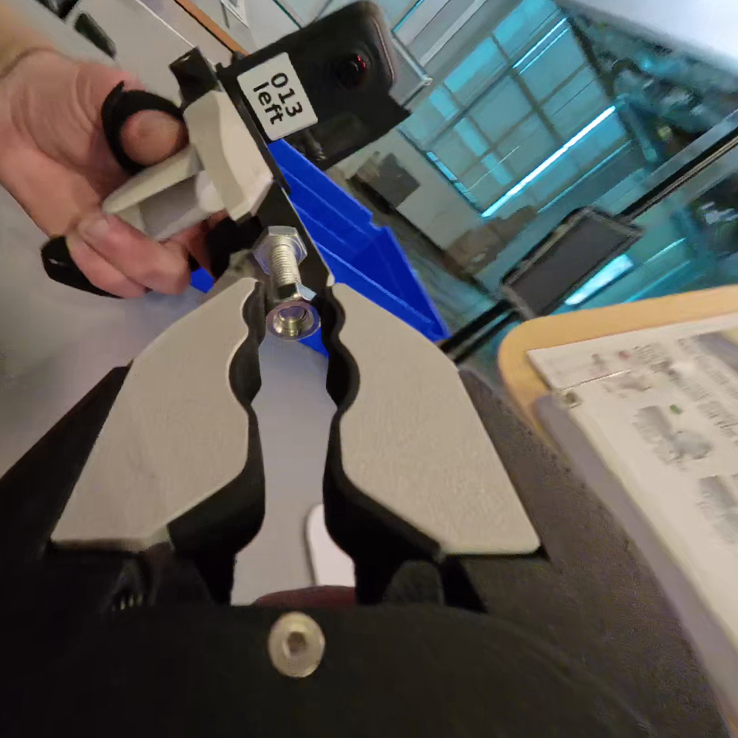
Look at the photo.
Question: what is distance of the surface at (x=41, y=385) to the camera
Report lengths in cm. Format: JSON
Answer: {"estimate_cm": 22.3}

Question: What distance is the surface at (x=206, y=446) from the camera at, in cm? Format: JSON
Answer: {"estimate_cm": 7.6}

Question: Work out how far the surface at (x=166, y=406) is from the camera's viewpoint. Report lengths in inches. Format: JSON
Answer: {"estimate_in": 3.2}

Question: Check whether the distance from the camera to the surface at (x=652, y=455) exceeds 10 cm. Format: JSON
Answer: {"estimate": true}

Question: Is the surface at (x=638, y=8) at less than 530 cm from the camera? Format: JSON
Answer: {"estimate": true}

